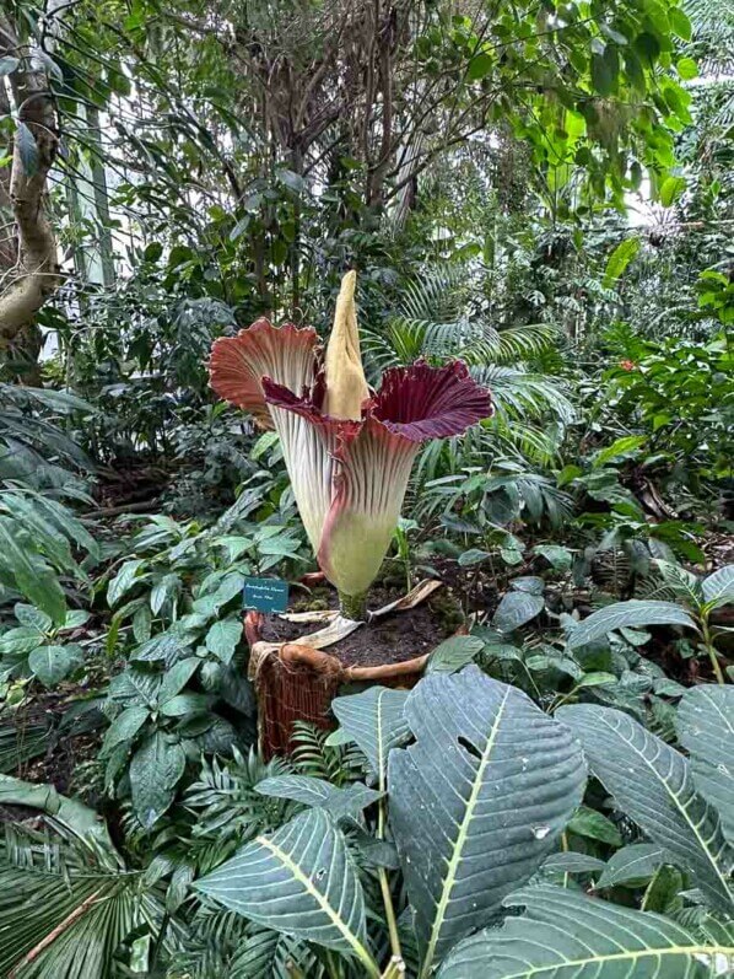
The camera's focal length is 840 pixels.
- How long is it, the woven basket planter?
- About 0.67 m.
- How far into the scene is the woven basket planter, counting from the camera?
- About 2.59 m.
